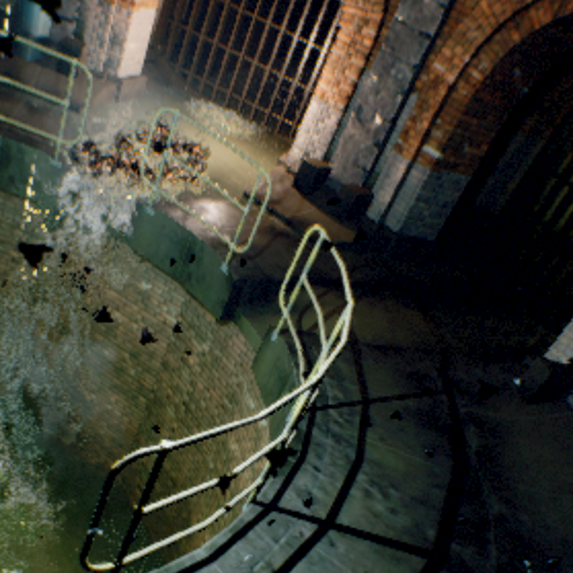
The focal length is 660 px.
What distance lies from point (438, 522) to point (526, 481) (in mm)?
1399

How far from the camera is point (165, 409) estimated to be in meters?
9.87

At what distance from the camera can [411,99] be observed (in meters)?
10.6

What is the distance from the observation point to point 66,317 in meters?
10.4

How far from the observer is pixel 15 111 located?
9.93 metres

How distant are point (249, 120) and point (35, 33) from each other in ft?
15.6

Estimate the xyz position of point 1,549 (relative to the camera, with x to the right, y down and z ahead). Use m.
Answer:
(-6.05, 5.52, 12.67)

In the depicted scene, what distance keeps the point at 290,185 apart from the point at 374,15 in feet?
8.46

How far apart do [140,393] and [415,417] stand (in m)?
4.95

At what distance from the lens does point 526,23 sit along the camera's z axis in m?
9.55

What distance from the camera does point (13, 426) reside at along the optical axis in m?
11.3

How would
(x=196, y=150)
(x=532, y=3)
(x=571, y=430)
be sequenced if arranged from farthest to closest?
(x=196, y=150) → (x=532, y=3) → (x=571, y=430)

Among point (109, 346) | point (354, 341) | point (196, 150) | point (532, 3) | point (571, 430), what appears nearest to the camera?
point (571, 430)

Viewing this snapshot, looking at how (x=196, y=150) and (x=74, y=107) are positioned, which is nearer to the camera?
(x=74, y=107)

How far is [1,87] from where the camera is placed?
1058 centimetres

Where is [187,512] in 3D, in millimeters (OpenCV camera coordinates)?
(-1503, 3442, 9450)

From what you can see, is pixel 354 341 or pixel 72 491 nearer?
pixel 354 341

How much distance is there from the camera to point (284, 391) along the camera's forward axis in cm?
685

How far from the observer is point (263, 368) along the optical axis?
7.51 m

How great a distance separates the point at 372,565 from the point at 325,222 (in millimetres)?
6642

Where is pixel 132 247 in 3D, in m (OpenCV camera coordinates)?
(-2.15, -0.47, 9.27)

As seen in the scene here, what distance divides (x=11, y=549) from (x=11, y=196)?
7.61 metres
